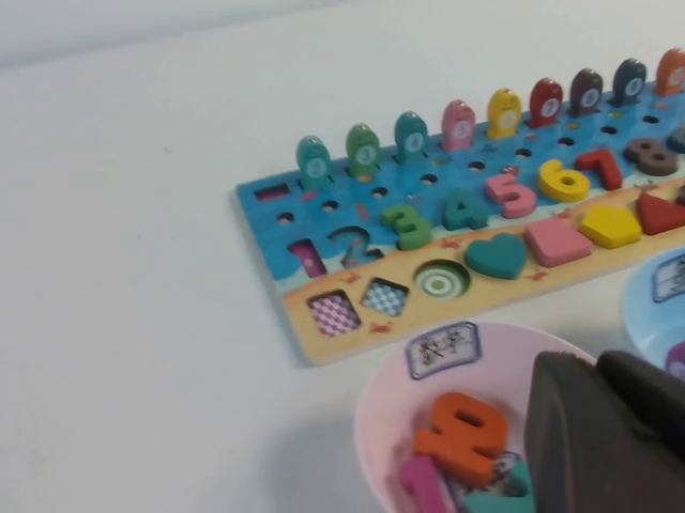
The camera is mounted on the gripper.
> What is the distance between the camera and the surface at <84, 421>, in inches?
~13 in
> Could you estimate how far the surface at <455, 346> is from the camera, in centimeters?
~32 cm
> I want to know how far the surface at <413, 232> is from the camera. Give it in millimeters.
~416 mm
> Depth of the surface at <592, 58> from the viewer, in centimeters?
~60 cm
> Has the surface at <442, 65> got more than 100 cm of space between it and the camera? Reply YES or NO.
NO
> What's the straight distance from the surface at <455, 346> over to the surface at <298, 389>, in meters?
~0.09 m
